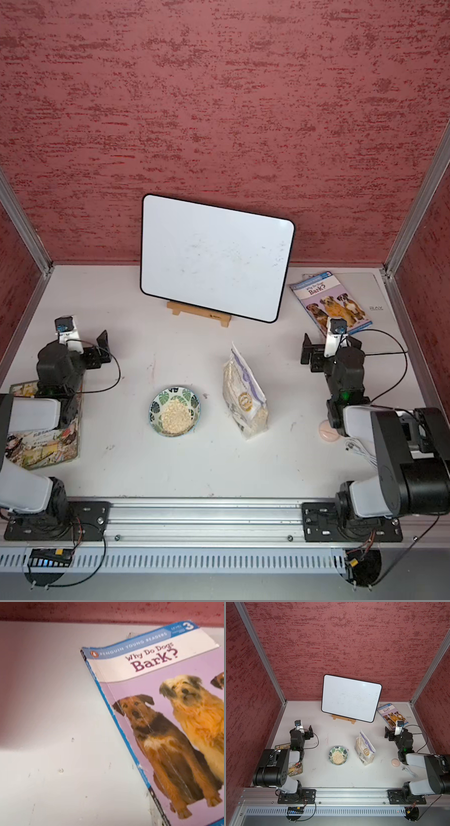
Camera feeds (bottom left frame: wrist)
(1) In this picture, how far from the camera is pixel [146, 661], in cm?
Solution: 31.2 centimetres.
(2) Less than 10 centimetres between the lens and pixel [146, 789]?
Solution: No.
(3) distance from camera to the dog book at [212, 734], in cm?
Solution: 24.3 centimetres.
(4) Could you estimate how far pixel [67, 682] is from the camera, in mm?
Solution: 335 millimetres.
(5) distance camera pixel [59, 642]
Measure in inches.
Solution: 15.4 inches.
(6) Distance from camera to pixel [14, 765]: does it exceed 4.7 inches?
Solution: Yes.
